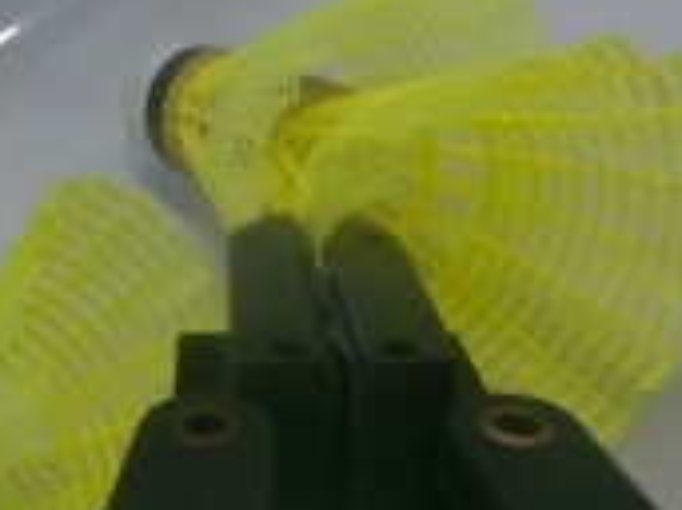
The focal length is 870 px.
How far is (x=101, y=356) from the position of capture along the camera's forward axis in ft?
0.401

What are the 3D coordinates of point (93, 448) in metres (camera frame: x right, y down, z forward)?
(-0.033, 0.026, 0.114)

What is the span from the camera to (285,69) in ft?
0.450

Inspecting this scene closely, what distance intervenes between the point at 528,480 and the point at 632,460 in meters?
0.072

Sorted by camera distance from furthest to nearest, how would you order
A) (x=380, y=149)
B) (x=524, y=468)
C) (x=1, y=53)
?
(x=1, y=53) → (x=380, y=149) → (x=524, y=468)

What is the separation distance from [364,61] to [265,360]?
72 millimetres

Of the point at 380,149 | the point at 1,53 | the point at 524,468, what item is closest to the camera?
the point at 524,468

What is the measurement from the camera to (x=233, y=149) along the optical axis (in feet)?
0.472

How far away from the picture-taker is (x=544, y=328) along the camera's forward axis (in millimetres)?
131

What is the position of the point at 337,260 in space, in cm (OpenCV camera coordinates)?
(-0.1, 0.1, 9.9)

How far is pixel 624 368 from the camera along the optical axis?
12.4 centimetres

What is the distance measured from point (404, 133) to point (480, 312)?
0.098ft

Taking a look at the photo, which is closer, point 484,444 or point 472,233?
point 484,444

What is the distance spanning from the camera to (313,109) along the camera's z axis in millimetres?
131

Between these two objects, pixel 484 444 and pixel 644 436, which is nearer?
pixel 484 444

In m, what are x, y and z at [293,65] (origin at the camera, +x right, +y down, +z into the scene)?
(-0.008, -0.030, 0.136)

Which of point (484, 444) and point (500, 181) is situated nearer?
point (484, 444)

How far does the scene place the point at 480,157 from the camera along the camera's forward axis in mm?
132

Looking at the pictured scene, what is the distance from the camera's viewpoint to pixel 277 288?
9.1 centimetres

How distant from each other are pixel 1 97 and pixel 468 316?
13.7 centimetres

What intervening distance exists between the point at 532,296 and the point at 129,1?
0.480 feet

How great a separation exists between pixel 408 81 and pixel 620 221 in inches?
1.46

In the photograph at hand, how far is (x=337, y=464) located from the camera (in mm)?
81
